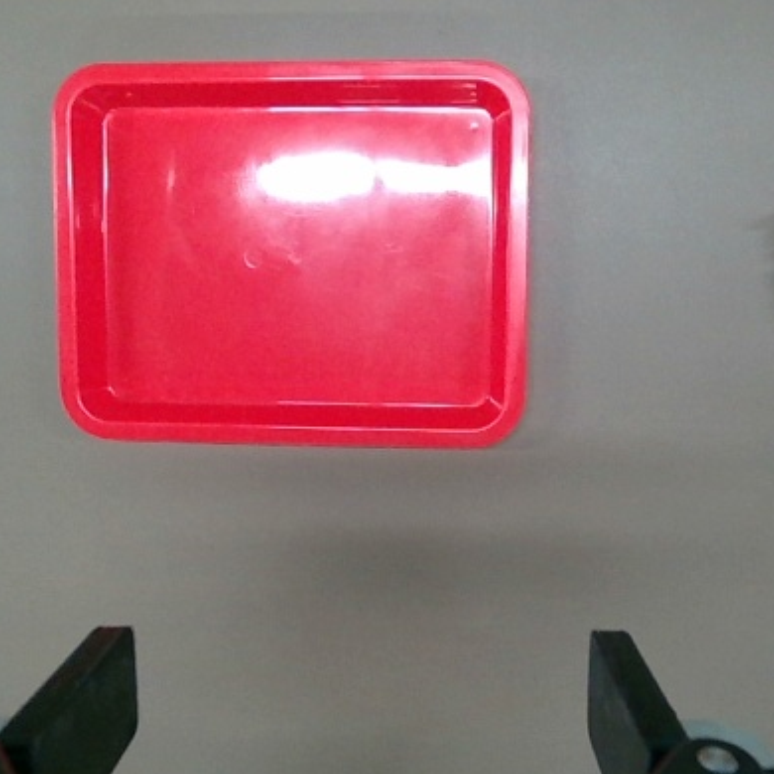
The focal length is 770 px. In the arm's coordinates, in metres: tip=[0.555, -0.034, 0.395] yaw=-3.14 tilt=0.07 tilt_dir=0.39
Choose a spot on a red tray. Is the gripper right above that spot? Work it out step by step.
Red tray: at (292, 70)
Where the gripper would land: (436, 377)
Offset right in the image ≈ -0.094 m
Offset up in the image ≈ 0.215 m
Image right, in the arm's axes = (cos(yaw), sin(yaw)) = (cos(-3.14), sin(-3.14)) = (-1.000, -0.002)
Image up, in the arm's axes = (-sin(yaw), cos(yaw)) = (0.002, -1.000)
Move = offset right * image right + offset up * image up = -0.094 * (-1.000, -0.002) + 0.215 * (0.002, -1.000) = (0.094, -0.215) m
Target = tip + move = (0.555, -0.034) + (0.094, -0.215) = (0.649, -0.249) m
Length of the move = sqrt(0.094^2 + (-0.215)^2) = 0.235 m
Lined up (within 0.02 m)? 0.235 >= 0.02, so no
